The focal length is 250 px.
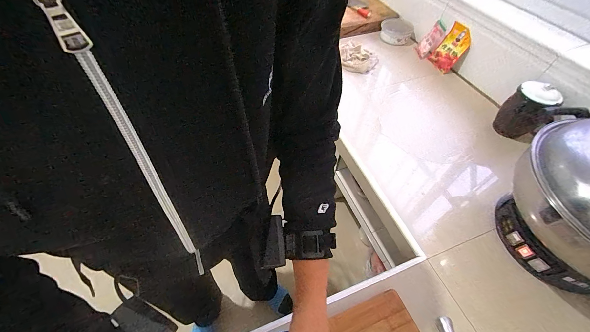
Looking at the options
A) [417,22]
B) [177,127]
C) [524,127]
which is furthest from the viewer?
[417,22]

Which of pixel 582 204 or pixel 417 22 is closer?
pixel 582 204

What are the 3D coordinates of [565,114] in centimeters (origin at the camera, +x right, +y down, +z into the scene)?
(60.7, -11.7, 56.8)

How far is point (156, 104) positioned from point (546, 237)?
71.3 cm

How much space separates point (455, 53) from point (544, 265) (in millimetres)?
714

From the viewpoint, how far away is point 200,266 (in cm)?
38.7

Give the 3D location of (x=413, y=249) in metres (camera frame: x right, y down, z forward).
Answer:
(0.282, 0.197, 0.599)

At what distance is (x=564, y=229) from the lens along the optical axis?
44.2 cm

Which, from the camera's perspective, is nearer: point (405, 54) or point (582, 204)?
point (582, 204)

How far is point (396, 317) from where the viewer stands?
50.2 cm

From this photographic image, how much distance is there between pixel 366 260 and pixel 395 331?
0.768 metres

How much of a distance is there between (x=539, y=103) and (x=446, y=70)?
14.64 inches

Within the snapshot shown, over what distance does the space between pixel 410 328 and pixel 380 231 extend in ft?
1.720

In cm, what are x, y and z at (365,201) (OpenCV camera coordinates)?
(29.4, 14.9, 106.1)

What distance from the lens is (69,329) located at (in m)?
0.284

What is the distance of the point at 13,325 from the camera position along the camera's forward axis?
261mm

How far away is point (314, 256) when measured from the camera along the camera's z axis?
0.331m

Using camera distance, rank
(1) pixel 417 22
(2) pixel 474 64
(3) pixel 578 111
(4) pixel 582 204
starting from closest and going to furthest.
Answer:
(4) pixel 582 204 → (3) pixel 578 111 → (2) pixel 474 64 → (1) pixel 417 22

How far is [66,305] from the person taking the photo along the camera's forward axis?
0.958 feet

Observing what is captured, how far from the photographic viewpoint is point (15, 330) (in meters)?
0.260

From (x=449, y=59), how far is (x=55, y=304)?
3.876 feet

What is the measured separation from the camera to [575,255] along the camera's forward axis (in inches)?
17.77

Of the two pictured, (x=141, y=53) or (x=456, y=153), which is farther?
(x=456, y=153)
